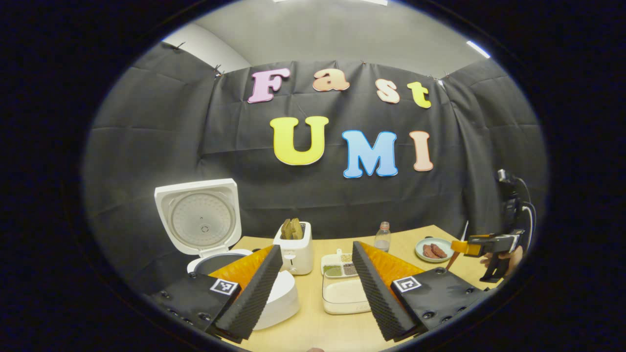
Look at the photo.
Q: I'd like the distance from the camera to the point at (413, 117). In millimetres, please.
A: ~869 millimetres
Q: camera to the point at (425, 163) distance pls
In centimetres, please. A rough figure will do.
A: ~88 centimetres
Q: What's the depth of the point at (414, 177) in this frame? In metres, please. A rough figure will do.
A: ~0.89 metres
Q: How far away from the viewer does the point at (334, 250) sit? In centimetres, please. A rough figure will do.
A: ~69 centimetres
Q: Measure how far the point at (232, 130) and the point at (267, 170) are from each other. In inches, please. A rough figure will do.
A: ~16 inches
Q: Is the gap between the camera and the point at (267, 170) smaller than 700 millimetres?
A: no
